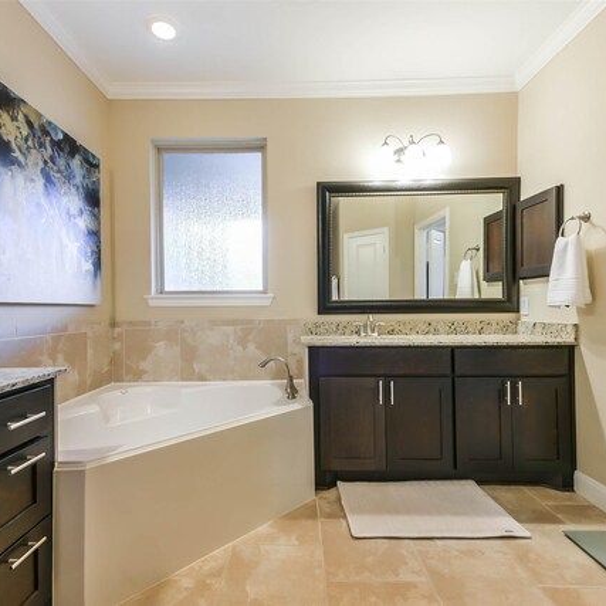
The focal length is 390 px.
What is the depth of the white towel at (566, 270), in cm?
196.9
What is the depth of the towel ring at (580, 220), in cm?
207.0
